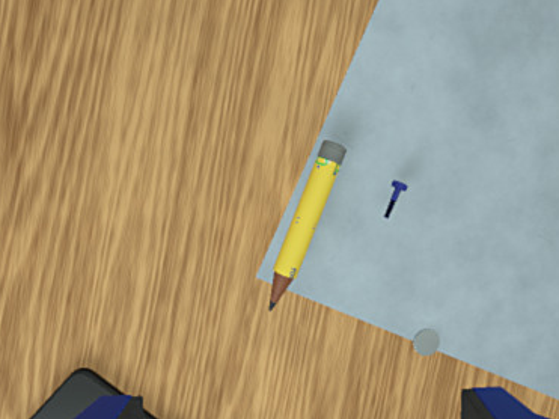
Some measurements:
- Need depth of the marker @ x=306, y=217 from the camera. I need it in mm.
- 315 mm.
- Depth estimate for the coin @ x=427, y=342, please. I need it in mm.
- 347 mm.
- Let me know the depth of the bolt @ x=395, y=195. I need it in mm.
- 329 mm.
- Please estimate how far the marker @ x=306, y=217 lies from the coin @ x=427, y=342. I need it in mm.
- 145 mm.
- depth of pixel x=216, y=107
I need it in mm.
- 324 mm.
